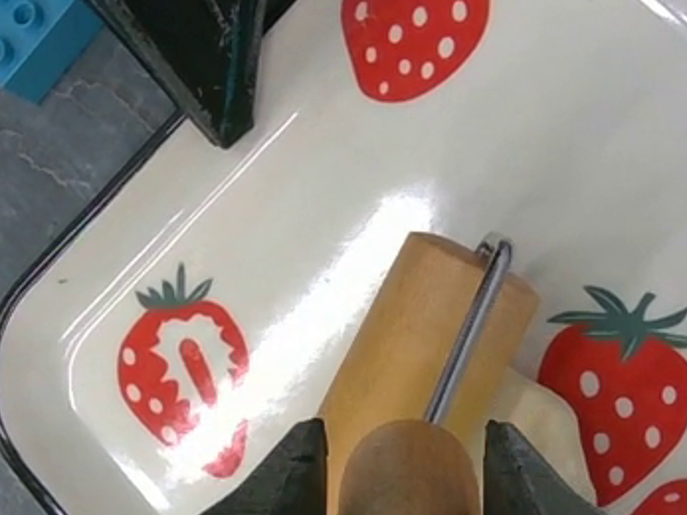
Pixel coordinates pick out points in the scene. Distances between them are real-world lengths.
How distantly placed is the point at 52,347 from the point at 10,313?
0.017 meters

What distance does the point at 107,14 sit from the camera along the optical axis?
9.47 inches

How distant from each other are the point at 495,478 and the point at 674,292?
0.149 metres

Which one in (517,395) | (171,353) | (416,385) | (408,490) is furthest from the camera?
(171,353)

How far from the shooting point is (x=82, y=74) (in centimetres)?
31.5

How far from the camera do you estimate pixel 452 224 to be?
0.265m

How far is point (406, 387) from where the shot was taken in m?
0.219

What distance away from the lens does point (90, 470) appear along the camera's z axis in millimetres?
287

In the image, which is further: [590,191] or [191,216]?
[191,216]

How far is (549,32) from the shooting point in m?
0.264

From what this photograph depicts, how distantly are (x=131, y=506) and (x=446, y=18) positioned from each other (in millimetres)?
187

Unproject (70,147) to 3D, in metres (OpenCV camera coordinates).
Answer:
(-0.095, -0.037, 0.313)

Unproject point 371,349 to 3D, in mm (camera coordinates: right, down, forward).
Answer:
(8, 25, 227)

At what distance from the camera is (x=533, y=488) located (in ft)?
0.346

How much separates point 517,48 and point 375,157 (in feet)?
0.180

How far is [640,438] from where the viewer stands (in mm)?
240

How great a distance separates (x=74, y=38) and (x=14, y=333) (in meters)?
0.103

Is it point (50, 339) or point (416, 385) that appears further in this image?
point (50, 339)

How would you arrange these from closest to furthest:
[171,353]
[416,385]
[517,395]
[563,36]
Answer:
[416,385] < [517,395] < [563,36] < [171,353]

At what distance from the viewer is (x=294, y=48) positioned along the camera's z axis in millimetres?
289

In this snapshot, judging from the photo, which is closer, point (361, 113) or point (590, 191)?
point (590, 191)

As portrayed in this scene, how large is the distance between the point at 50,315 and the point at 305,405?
93 mm

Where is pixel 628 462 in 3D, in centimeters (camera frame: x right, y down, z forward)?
(8.4, 6.0, 24.0)
